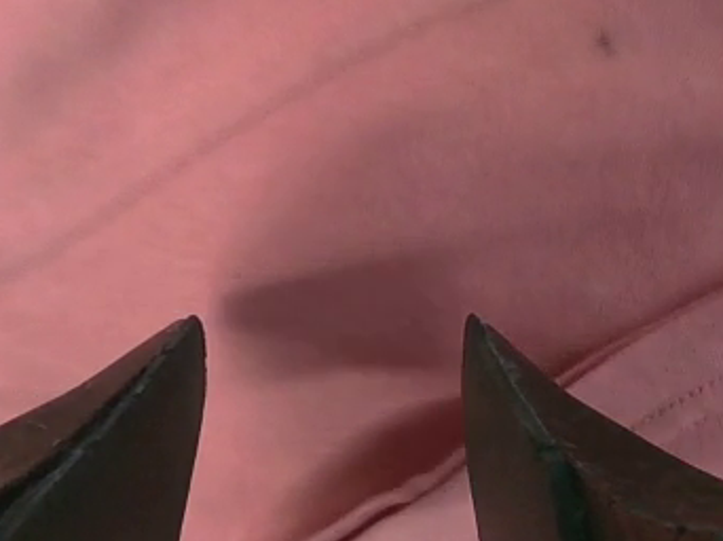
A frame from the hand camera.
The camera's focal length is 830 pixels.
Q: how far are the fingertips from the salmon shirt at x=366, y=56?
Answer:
0.052 metres
